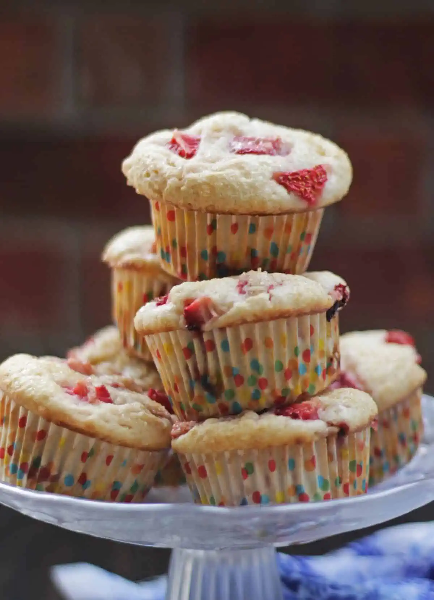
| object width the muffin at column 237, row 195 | 77 mm |
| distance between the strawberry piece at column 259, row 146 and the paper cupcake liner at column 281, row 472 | 121 mm |
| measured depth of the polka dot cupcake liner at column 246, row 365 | 470 mm |
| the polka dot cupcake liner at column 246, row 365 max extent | 63 mm |
